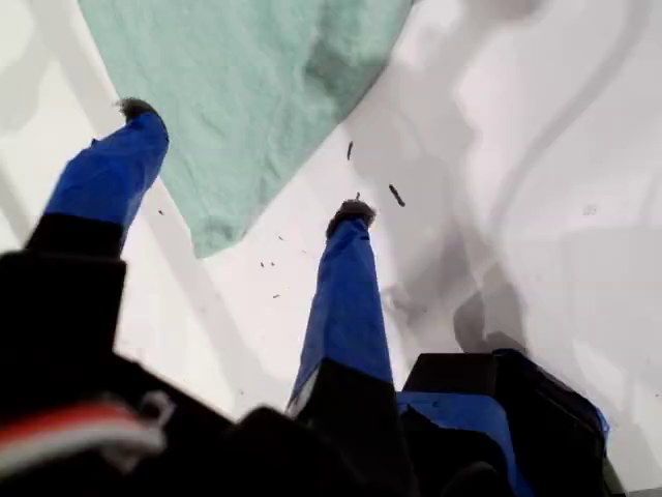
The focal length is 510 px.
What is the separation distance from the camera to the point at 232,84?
323 millimetres

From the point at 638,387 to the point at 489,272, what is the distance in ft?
0.34

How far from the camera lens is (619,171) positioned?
260mm

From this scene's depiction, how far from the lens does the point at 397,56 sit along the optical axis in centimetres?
28.6

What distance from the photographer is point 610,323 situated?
282mm

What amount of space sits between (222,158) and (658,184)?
0.25 metres

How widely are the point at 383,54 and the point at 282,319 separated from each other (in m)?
0.19

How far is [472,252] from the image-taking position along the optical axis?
29.9cm

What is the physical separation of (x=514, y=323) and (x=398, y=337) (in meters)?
0.07

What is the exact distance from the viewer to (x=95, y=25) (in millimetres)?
352

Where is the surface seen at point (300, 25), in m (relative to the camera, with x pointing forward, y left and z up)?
(0.293, 0.015, 0.128)

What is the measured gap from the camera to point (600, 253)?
0.899 feet

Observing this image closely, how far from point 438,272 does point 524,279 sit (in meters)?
0.05

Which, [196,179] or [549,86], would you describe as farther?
[196,179]

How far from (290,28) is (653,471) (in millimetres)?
333

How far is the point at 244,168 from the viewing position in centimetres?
34.1

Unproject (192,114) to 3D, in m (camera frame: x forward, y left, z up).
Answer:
(0.342, 0.090, 0.091)

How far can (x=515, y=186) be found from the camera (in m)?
0.28

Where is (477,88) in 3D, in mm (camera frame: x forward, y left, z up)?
(274, -81, 86)

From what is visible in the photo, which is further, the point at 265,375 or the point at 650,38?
the point at 265,375
